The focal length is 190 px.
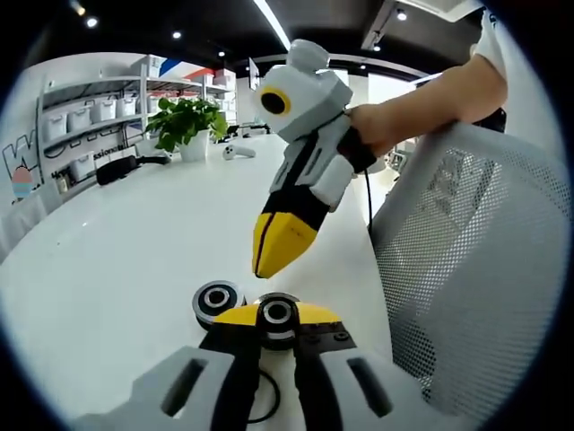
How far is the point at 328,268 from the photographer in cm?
18.6

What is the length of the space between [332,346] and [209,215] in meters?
0.272

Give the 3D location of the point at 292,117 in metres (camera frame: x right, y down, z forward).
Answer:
(0.008, -0.087, 0.146)

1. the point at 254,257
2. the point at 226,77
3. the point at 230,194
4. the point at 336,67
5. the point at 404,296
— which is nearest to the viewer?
the point at 254,257

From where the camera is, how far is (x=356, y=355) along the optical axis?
56 mm

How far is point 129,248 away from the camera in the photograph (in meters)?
0.206

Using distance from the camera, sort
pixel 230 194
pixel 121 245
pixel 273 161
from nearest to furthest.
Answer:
pixel 121 245 < pixel 230 194 < pixel 273 161

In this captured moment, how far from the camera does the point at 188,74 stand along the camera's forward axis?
9.363ft

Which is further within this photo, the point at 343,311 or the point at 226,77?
the point at 226,77

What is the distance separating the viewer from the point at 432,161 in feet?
0.577

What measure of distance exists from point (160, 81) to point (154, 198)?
284.1cm

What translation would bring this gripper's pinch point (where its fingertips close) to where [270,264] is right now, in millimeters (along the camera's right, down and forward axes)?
(-13, -27, 13)

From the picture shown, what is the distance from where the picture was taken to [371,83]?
13.568 ft

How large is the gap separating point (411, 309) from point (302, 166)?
184 millimetres

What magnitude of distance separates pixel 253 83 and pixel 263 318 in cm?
215.3

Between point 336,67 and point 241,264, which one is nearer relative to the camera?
point 241,264

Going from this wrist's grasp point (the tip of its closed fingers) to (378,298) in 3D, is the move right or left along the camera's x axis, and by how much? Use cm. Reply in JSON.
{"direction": "right", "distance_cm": 8.3}

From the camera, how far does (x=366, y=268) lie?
0.182 metres

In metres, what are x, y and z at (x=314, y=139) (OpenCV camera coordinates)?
(0.028, -0.070, 0.158)

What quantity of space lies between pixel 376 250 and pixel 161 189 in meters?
0.501

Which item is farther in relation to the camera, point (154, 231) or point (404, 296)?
point (154, 231)

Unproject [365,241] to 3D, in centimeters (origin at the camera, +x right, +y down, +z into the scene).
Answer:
(10.4, 3.0, 22.3)

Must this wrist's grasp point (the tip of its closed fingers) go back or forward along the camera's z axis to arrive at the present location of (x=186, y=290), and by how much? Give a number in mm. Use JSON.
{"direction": "forward", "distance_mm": 41}

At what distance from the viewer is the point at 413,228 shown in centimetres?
19.0

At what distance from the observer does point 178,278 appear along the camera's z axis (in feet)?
0.553

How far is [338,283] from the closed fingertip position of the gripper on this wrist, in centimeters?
7.2

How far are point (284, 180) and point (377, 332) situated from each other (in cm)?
15.0
